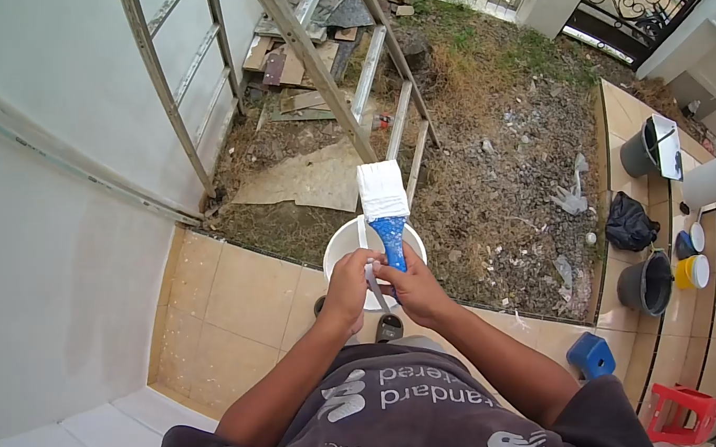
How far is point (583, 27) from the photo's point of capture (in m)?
1.61

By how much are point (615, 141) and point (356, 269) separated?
213.2 cm

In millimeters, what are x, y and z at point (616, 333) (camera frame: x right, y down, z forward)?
(1487, 650, 1331)

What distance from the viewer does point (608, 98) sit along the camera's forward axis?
167.4 centimetres

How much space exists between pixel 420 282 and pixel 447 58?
5.312ft

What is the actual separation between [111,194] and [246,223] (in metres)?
0.73

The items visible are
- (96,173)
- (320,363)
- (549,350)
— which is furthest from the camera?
(549,350)

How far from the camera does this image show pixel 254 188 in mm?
1598

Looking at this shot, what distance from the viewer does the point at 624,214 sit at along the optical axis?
141.1 cm

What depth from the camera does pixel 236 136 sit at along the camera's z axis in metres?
1.69

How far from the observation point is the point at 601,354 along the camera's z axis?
1.19 meters

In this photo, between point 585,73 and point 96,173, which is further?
point 585,73

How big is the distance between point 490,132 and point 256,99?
1.36m

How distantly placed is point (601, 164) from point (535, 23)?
43.95 inches

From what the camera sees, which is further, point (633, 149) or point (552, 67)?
point (552, 67)

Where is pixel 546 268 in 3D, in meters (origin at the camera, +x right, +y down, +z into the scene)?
(1.003, 0.248, 1.503)

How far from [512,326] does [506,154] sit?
0.91 m

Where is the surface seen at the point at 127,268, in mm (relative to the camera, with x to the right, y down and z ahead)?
(-917, 191, 1042)

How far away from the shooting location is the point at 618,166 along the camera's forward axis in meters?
1.55

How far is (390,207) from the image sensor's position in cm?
46.2

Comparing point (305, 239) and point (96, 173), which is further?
point (305, 239)

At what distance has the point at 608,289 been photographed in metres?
1.38

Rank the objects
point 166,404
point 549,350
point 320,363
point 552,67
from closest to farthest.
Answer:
point 320,363 → point 166,404 → point 549,350 → point 552,67
